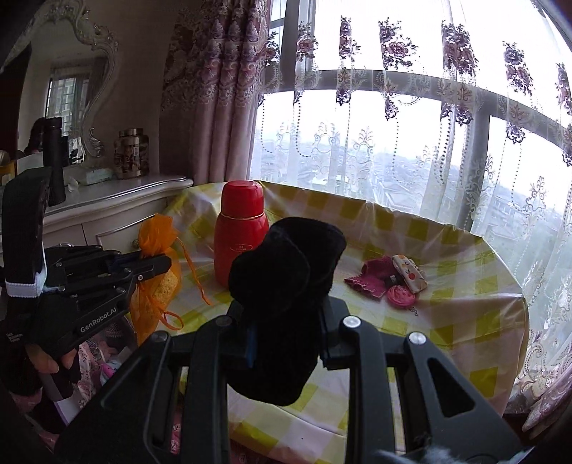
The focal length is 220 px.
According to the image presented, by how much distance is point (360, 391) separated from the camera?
0.152 feet

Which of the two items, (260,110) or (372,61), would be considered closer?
(372,61)

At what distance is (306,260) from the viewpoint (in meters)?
0.087

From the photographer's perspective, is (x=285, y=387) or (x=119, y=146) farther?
(x=119, y=146)

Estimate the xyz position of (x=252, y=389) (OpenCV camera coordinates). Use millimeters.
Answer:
(-16, 75, 77)

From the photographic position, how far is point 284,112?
29.27 inches

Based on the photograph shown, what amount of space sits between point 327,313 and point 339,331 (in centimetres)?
1.1

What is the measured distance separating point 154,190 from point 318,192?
0.500m

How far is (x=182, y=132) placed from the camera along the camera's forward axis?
2.323 ft

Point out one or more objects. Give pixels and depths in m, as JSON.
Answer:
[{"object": "patterned pouch", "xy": [409, 273], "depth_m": 0.481}, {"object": "white dresser", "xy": [118, 211], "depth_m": 0.434}]

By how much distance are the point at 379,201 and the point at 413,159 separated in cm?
17.6

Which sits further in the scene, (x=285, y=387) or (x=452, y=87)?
(x=452, y=87)

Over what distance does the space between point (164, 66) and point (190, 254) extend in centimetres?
90.4

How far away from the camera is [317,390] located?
0.254 m

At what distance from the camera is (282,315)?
0.086 meters

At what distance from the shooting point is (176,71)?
0.707 metres

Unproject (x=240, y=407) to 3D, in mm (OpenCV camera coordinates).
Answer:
(-67, 254, 215)

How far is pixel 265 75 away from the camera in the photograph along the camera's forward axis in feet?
2.291
